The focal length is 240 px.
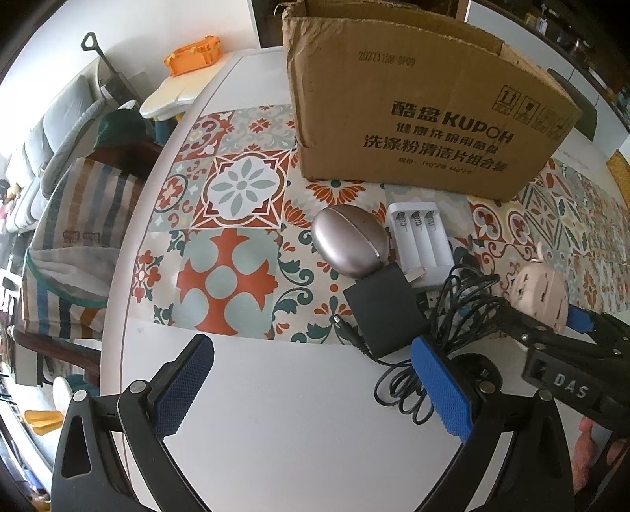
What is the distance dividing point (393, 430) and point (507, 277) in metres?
0.17

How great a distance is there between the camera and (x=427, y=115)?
0.417ft

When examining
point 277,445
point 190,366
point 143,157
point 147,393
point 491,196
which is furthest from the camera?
point 143,157

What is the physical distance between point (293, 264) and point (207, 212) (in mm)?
102

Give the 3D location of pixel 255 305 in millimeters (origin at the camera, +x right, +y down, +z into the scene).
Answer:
(-44, 29, 180)

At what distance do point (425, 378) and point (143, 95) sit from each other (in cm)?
204.3

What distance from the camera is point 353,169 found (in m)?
0.20

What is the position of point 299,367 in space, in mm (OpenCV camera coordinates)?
(-9, 72, 163)

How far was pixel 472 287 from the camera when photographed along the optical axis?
0.513 ft

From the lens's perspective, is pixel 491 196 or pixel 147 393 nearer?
pixel 147 393

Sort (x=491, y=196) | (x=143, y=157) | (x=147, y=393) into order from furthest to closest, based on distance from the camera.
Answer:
(x=143, y=157) > (x=491, y=196) > (x=147, y=393)

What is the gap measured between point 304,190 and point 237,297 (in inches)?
4.37

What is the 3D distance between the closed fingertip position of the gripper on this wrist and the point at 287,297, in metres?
0.06

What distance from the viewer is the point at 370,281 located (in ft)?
0.50

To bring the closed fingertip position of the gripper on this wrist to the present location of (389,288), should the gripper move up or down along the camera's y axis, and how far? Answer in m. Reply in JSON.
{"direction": "up", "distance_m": 0.022}

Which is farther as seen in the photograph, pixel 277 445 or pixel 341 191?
pixel 341 191

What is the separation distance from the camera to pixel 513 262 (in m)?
0.18

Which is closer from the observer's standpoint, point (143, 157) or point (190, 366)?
point (190, 366)

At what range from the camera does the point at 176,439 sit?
143 millimetres

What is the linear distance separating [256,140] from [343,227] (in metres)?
0.17

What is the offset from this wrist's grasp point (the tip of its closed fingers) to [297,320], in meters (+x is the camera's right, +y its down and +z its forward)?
(-0.011, 0.004, 0.044)

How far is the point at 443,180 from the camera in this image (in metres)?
0.19

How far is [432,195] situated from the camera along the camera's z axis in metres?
0.21

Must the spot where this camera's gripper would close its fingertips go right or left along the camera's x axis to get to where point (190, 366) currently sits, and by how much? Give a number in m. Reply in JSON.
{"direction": "left", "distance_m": 0.049}

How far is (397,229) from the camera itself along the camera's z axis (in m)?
0.19

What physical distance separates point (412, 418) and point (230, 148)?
1.040 ft

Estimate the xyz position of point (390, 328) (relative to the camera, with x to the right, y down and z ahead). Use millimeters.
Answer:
(48, 37, 140)
